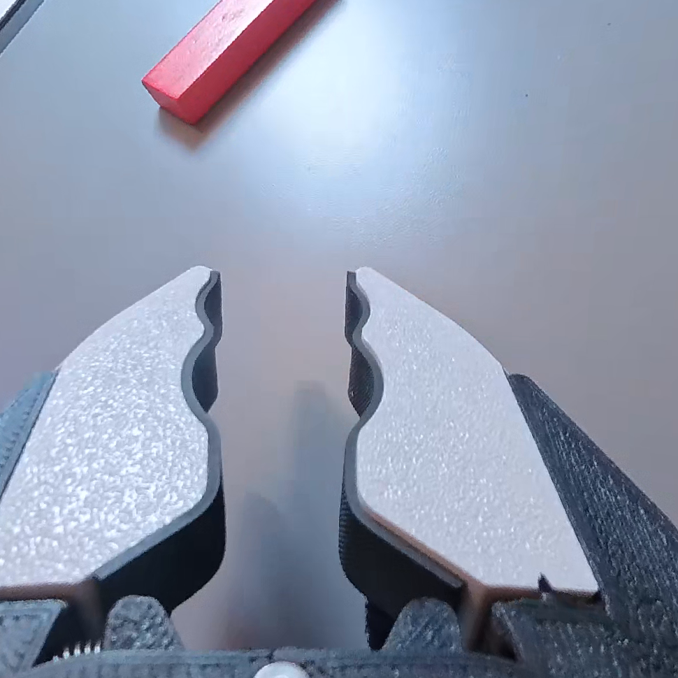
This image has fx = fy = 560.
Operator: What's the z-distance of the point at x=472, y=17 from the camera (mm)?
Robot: About 204 millimetres
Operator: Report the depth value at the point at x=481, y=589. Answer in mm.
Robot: About 66 millimetres
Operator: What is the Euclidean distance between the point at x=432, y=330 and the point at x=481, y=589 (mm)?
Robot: About 50 millimetres
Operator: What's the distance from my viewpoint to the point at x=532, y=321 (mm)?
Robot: About 152 millimetres
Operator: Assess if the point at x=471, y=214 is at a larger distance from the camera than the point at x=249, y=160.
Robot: No
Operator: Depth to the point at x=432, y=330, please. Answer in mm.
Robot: About 107 millimetres
